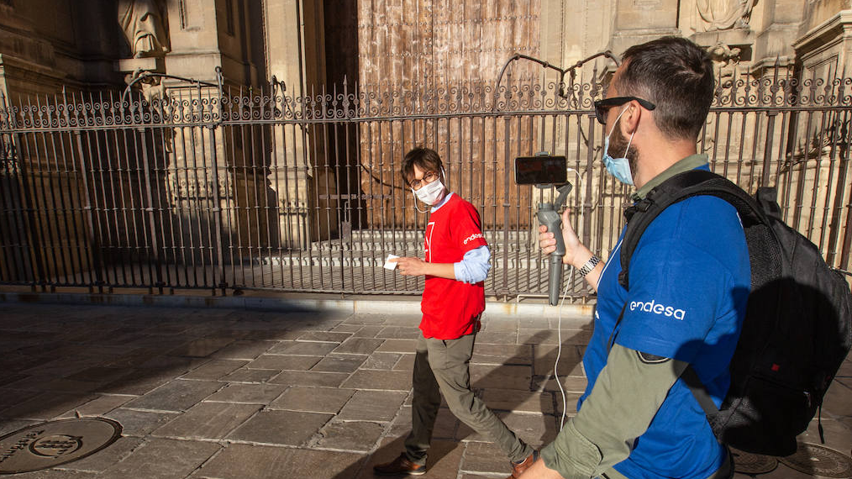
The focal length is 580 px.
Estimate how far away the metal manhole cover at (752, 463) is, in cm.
375.2
